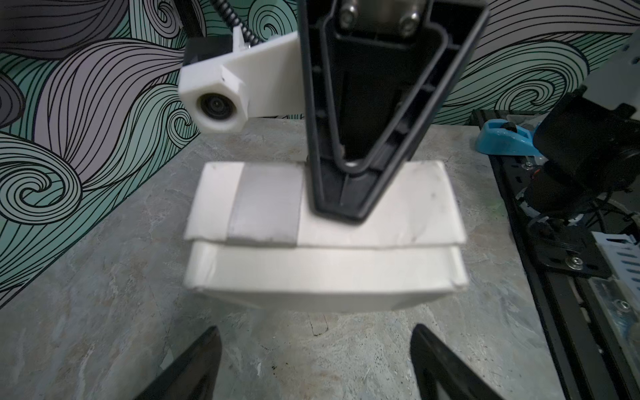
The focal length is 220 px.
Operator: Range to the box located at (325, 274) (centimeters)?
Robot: 6.1
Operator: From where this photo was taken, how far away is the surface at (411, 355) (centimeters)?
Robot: 9.6
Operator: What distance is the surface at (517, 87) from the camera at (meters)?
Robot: 0.503
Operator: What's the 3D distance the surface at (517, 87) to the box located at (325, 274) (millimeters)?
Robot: 684
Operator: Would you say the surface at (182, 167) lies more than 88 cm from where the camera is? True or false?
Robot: false
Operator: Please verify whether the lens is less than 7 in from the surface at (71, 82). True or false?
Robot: false
